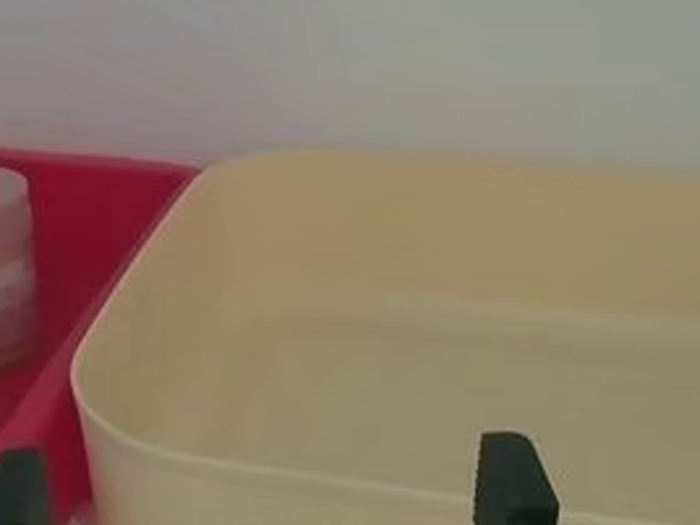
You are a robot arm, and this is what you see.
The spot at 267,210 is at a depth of 49.9 centimeters.
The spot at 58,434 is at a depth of 32.6 centimeters.
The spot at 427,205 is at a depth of 49.7 centimeters.
